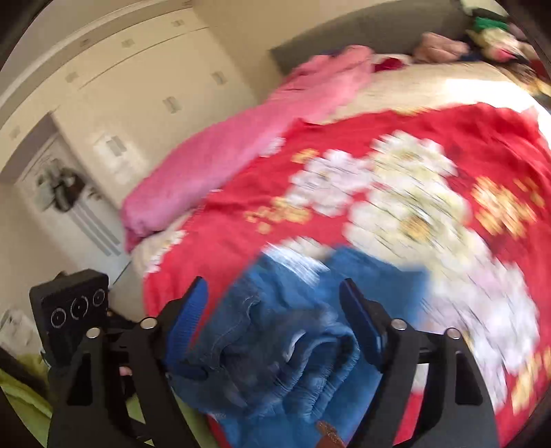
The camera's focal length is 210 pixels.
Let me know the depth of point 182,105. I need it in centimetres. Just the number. 201.6
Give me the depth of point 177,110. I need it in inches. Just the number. 78.4
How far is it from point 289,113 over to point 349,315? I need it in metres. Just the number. 0.716
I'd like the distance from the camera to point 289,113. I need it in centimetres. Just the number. 66.2
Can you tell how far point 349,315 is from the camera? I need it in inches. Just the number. 3.8
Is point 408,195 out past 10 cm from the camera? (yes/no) Yes
